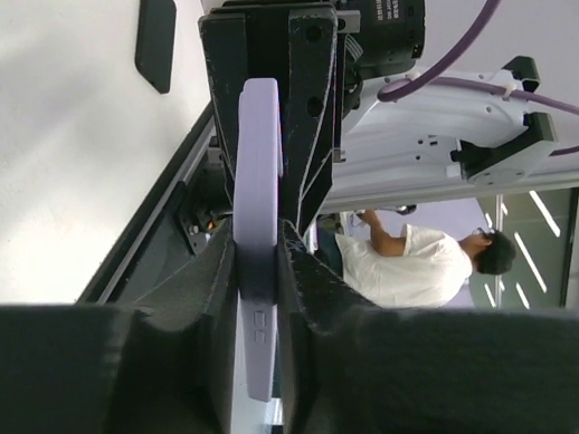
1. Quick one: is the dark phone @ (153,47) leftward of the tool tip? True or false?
true
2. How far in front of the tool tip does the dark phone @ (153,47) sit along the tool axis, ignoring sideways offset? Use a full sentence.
Along the tool axis, the dark phone @ (153,47) sits beyond the tool tip by 14.6 inches.
